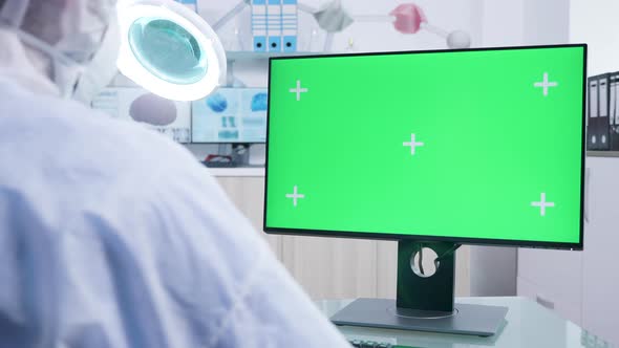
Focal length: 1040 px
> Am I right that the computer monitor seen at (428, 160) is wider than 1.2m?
no
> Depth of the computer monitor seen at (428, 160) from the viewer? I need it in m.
1.86m
